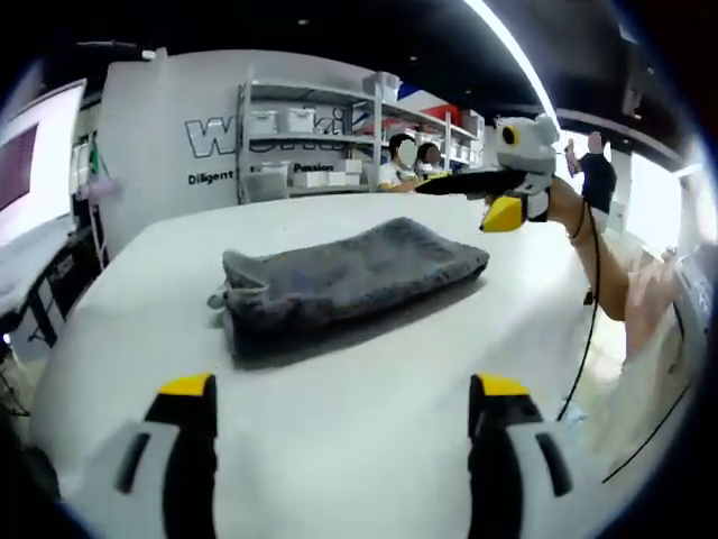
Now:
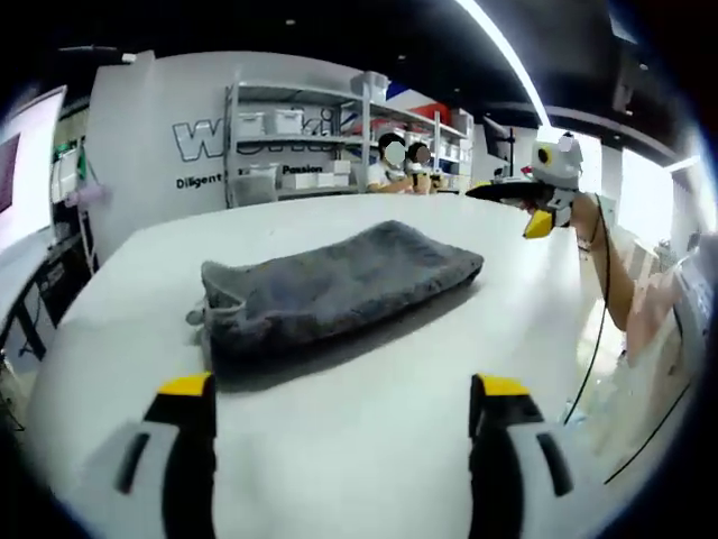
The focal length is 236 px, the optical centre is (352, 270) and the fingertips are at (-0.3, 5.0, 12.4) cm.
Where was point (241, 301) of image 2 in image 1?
[264, 284]
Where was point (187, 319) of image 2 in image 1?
[209, 303]
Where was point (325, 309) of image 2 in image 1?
[341, 294]
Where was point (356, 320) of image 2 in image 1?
[369, 305]
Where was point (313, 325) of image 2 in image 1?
[330, 307]
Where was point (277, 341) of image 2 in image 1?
[297, 321]
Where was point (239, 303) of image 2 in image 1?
[262, 286]
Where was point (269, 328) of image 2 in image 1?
[290, 308]
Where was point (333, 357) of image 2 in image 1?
[347, 339]
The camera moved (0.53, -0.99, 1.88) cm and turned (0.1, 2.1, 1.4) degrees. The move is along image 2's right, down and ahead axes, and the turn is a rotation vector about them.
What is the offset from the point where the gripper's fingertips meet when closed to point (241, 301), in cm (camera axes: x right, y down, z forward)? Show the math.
Match in image 1: (264, 284)
Lens distortion: too large to triangulate
Depth ≈ 17.8 cm
Right of the camera ≈ -9.1 cm
Down from the camera ≈ 2.6 cm
Offset = (right, down, depth) - fingertips = (-9.1, 2.6, 17.8) - (-0.3, 5.0, 12.4) = (-8.8, -2.4, 5.4) cm
Between the fingers? no
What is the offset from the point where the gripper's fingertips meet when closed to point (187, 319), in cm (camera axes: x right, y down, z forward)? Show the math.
Match in image 1: (209, 303)
Lens distortion: too large to triangulate
Depth ≈ 19.0 cm
Right of the camera ≈ -16.5 cm
Down from the camera ≈ 4.9 cm
Offset = (right, down, depth) - fingertips = (-16.5, 4.9, 19.0) - (-0.3, 5.0, 12.4) = (-16.2, -0.1, 6.6) cm
Between the fingers? no
